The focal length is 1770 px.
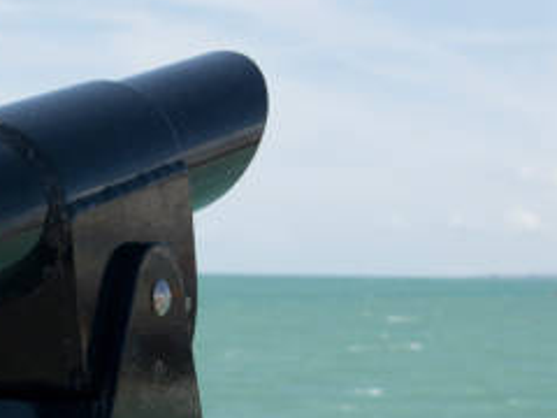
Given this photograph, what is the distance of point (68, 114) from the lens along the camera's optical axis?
4.29 ft

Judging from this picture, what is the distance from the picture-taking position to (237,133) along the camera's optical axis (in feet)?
5.10

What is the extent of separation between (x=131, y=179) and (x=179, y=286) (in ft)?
0.30

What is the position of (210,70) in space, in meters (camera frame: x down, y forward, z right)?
(-0.12, 1.56, -0.06)

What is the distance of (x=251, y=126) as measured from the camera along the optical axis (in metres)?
1.58

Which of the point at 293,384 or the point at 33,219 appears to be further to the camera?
the point at 293,384

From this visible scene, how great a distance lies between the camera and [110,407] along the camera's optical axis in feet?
4.06

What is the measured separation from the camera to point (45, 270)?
1246 mm

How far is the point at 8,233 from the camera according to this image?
1.19 m

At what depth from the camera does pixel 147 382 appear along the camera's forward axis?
1.29 m

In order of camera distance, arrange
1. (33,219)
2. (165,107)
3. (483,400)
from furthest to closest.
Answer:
(483,400), (165,107), (33,219)

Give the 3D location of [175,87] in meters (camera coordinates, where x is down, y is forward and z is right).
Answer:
(-0.10, 1.50, -0.09)

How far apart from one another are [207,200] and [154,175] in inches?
7.9

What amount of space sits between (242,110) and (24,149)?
1.13 feet

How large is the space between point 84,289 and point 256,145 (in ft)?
1.30

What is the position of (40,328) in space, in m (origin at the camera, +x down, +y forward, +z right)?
(0.08, 1.25, -0.17)

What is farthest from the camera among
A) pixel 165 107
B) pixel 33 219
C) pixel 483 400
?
pixel 483 400

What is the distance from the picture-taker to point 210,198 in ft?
5.18

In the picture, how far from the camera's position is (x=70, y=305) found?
124 cm

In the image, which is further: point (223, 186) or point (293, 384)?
point (293, 384)

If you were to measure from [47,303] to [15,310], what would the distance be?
25mm

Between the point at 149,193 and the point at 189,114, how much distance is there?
0.13m
